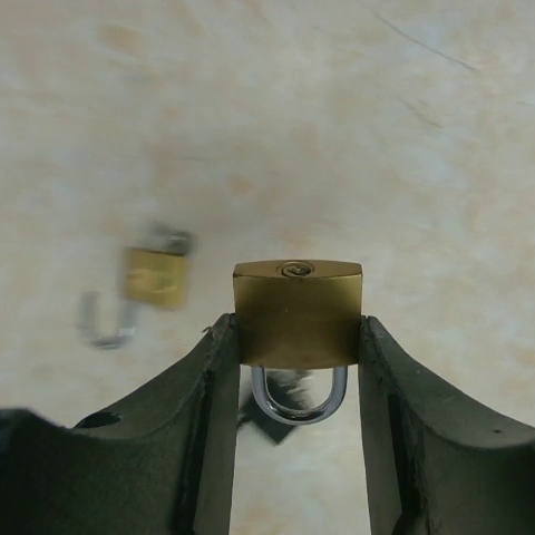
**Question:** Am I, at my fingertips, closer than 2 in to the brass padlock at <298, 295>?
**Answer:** yep

